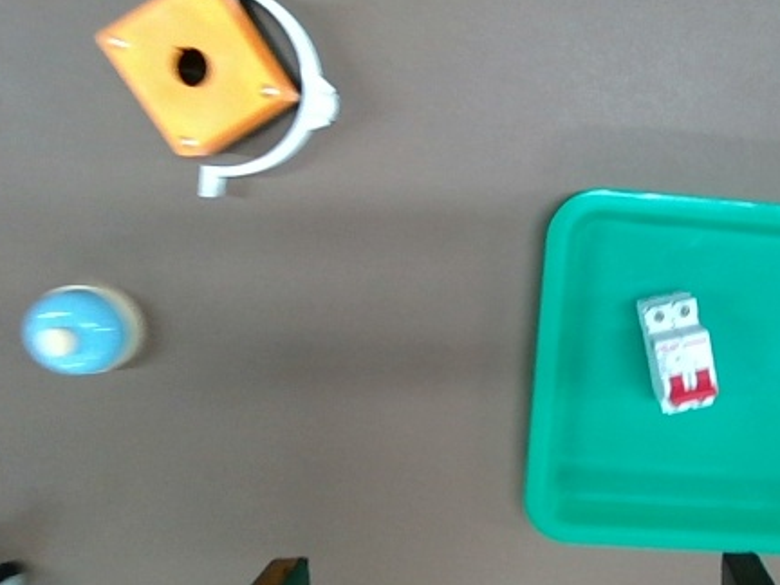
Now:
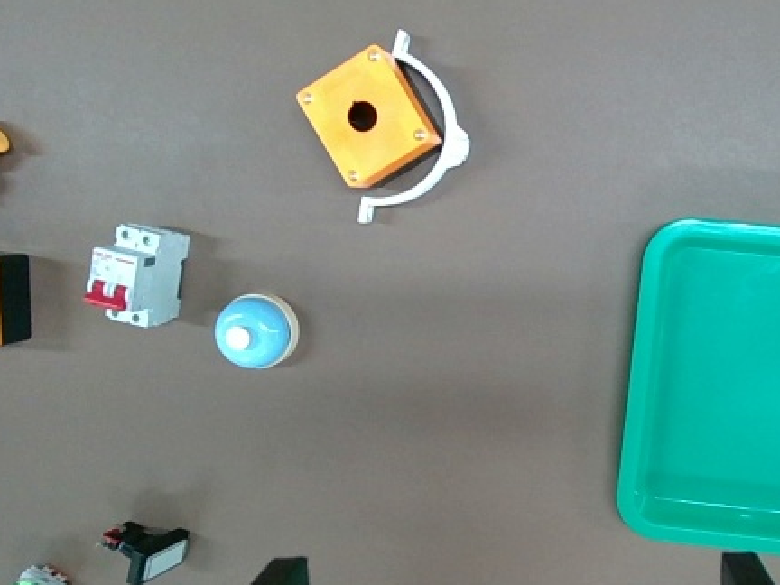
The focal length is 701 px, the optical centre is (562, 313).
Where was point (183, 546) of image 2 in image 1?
[18, 580]
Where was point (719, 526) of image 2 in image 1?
[637, 523]
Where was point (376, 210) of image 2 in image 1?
[225, 181]
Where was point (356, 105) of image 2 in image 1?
[183, 52]
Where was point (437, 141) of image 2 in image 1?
[294, 98]
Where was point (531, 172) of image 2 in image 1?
[413, 133]
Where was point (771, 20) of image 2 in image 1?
out of view
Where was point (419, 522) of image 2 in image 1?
[303, 536]
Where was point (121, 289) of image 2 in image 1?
out of view
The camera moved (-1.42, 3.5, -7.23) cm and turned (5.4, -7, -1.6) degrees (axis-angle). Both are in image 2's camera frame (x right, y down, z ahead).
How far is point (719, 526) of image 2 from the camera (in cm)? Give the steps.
Match in image 1: (637, 523)
Lens distortion: small
With the camera's turn undone = (637, 523) rotated by (-5.4, 7, 1.6) degrees = (722, 606)
Shift in y = 606 − 526 = 80 px
Pixels from centre = 606 − 313 = 293 px
Depth = (focal length × move down − pixels from centre × move ahead) ÷ shift = (701 × 3.5 − 293 × (-7.23)) ÷ 80 = (2453.5 − (-2118.39)) ÷ 80 = 4571.89 ÷ 80 = 57.1 cm
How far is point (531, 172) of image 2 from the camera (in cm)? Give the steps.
Match in image 1: (413, 133)
Lens distortion: small
With the camera's turn undone = (413, 133) rotated by (-5.4, 7, 1.6) degrees = (507, 202)
Shift in y = 202 − 172 = 30 px
Pixels from centre = 202 − 313 = -111 px
Depth = (focal length × move down − pixels from centre × move ahead) ÷ shift = (701 × 3.5 − (-111) × (-7.23)) ÷ 30 = (2453.5 − 802.53) ÷ 30 = 1650.97 ÷ 30 = 55.0 cm
